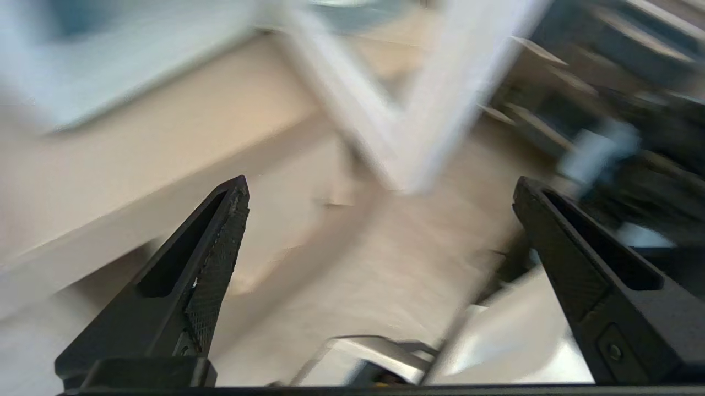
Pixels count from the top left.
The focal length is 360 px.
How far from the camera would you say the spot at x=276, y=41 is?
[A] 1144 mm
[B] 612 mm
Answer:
B
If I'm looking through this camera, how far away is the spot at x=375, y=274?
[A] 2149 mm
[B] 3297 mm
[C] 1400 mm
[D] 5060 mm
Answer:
C
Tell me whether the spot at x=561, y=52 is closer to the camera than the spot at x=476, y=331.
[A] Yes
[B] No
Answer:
B
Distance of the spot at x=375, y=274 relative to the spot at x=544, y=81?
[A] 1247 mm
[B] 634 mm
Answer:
A
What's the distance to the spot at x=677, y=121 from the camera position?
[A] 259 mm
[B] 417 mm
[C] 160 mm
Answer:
B
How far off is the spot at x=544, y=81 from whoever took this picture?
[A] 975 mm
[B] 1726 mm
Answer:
B
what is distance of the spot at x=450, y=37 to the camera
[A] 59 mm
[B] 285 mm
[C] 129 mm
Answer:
B
